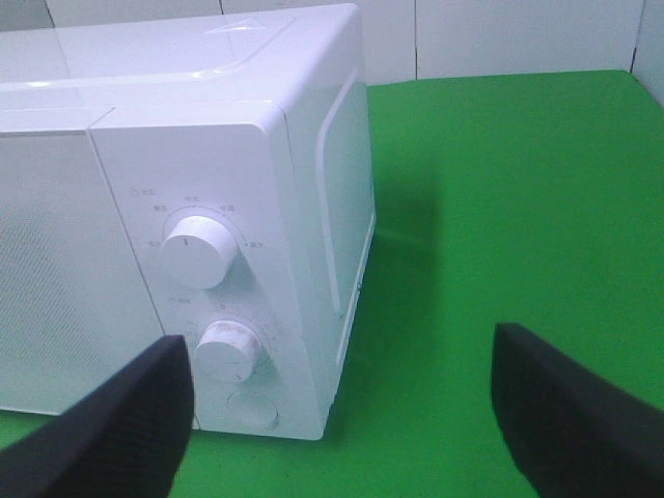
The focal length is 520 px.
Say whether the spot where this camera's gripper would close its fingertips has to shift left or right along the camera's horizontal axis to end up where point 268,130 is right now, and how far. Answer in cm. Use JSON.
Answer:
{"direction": "left", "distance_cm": 3.3}

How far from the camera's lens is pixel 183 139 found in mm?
226

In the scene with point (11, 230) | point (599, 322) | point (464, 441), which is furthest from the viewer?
point (599, 322)

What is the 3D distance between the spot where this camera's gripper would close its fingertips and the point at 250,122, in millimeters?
141

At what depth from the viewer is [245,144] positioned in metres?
0.225

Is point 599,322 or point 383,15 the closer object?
point 599,322

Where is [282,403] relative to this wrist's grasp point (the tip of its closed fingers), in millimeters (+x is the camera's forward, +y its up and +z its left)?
(187, -62, 34)

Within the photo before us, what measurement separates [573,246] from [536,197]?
0.087 m

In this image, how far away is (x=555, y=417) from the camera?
0.092 meters

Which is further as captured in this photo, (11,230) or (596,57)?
(596,57)

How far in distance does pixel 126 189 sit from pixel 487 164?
465mm

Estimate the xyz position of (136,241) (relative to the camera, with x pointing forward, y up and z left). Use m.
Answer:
(0.257, -0.005, 0.097)

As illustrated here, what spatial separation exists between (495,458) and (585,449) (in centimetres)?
25.1

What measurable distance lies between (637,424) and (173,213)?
0.209m

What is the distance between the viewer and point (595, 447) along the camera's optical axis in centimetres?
8.0

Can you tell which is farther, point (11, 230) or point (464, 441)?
point (464, 441)

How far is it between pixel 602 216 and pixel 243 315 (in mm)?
385

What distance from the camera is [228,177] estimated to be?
0.762 ft

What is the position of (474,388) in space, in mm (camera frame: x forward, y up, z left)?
(348, -106, -95)

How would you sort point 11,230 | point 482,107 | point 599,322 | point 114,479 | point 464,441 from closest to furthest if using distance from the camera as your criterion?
point 114,479
point 11,230
point 464,441
point 599,322
point 482,107

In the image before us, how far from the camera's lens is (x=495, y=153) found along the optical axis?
63.2cm

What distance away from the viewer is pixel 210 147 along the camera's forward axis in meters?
0.227

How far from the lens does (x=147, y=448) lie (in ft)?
0.311

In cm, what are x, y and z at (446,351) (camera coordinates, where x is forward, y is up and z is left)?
(37.7, -8.8, -8.3)

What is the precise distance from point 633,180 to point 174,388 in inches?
22.52

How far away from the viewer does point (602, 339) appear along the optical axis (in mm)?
375

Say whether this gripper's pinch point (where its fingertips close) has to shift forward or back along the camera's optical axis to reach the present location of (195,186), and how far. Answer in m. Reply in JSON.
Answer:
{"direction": "forward", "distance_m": 0.120}
